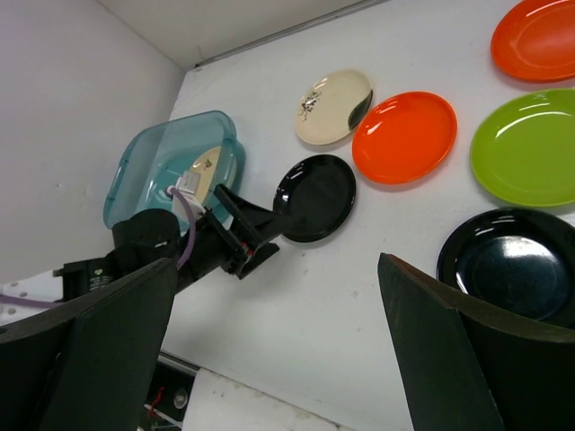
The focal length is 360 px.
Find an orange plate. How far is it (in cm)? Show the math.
Position in the image: (404, 138)
Edge pixels: (355, 162), (453, 113)
Apparent size = sqrt((453 - 355)^2 + (162 - 113)^2) = 110 px
True size ≈ 14.9 cm
Depth = focal length * true size / apparent size = 360 * 14.9 / 110 = 48.8 cm
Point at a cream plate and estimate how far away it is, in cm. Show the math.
Position in the image: (336, 103)
Edge pixels: (301, 138), (365, 75)
Apparent size = sqrt((365 - 301)^2 + (138 - 75)^2) = 90 px
True size ≈ 15.0 cm
Depth = focal length * true size / apparent size = 360 * 15.0 / 90 = 60.0 cm
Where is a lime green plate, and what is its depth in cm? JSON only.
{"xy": [524, 144], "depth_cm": 41.8}
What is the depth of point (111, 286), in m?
0.11
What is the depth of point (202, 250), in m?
0.45
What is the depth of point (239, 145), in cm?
73.2
